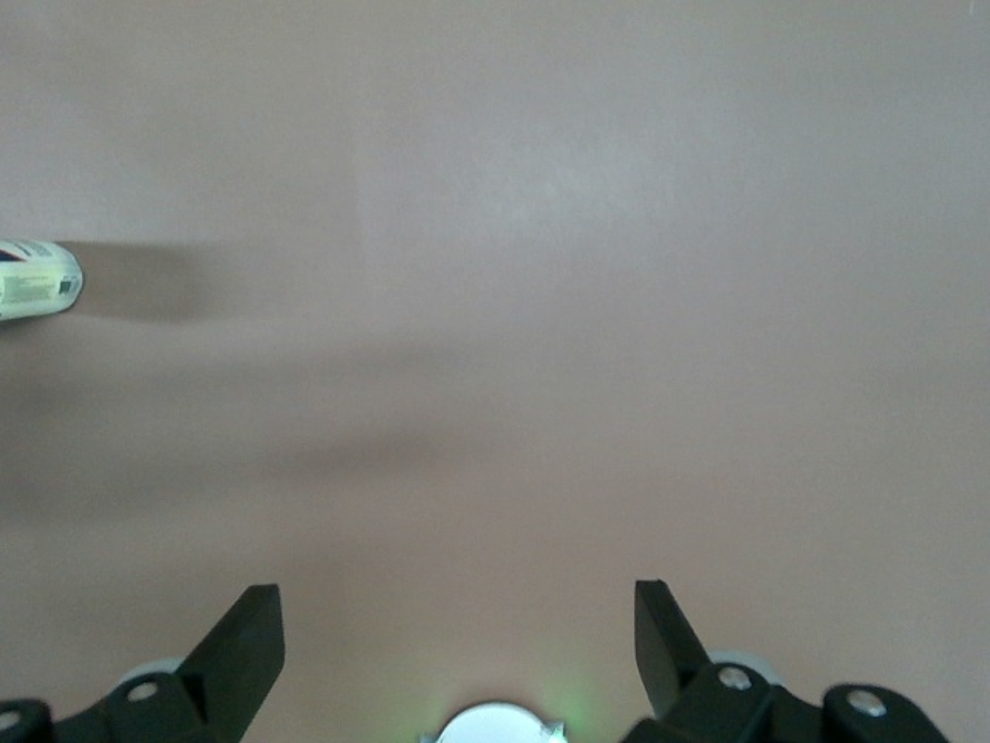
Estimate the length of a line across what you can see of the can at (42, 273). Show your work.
Actual span ≈ 7.1 cm
Opposite edges: (42, 242), (42, 316)
Span in pixels = 316 − 242 = 74 px
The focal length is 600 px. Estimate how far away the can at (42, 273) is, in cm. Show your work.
Depth = focal length × actual span ÷ span in pixels = 600 × 7.1 ÷ 74 = 57.6 cm
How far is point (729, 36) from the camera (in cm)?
59.9
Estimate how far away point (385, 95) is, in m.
0.596
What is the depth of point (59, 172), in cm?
59.7
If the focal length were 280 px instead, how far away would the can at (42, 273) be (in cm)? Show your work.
Depth = focal length × actual span ÷ span in pixels = 280 × 7.1 ÷ 74 = 26.9 cm
